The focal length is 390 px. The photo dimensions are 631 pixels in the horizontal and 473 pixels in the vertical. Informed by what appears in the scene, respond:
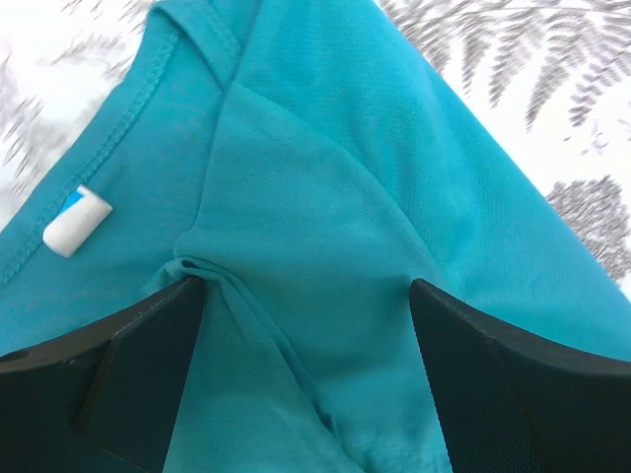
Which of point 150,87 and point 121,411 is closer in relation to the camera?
point 121,411

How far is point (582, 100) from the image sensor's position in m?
0.165

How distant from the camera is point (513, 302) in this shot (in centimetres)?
14.9

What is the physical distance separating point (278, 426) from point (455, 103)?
0.461ft

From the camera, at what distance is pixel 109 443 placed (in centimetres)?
8.3

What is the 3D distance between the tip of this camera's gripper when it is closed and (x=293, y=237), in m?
0.021

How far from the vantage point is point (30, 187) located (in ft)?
0.478

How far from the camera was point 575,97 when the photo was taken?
0.541 ft

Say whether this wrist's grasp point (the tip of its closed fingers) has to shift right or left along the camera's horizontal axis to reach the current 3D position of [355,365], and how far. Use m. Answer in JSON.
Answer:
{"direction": "right", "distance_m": 0.020}

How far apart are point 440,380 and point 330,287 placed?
0.158ft

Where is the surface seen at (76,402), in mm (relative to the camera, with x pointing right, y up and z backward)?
(-43, -30, -71)

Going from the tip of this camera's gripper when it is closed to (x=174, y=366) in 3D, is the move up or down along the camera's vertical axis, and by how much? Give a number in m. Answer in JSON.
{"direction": "down", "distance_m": 0.021}

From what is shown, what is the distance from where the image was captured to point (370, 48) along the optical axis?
0.140 meters

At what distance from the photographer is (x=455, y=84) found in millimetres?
159

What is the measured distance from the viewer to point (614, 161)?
0.554 ft

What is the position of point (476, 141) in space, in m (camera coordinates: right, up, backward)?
(0.066, 0.038, -0.150)

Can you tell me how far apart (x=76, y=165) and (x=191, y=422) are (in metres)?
0.105

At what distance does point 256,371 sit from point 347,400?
0.037 m

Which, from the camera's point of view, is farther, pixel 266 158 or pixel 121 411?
pixel 266 158

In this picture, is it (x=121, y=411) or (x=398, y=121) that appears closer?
(x=121, y=411)

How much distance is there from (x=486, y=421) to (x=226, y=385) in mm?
94

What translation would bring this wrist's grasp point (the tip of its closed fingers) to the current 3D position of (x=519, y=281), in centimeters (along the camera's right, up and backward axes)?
(8.4, 0.2, 0.0)

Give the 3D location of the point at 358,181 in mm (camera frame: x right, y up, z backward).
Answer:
(19, 22, -143)

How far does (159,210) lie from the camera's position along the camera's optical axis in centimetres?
14.5

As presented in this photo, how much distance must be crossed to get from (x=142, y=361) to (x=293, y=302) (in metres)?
0.059
